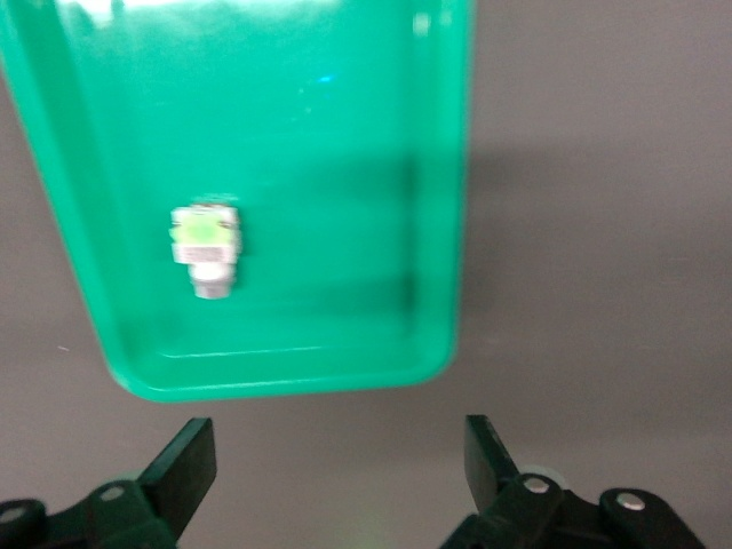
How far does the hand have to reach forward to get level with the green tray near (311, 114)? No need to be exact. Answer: 6 inches
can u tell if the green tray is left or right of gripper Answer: Left
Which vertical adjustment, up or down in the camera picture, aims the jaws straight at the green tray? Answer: Up
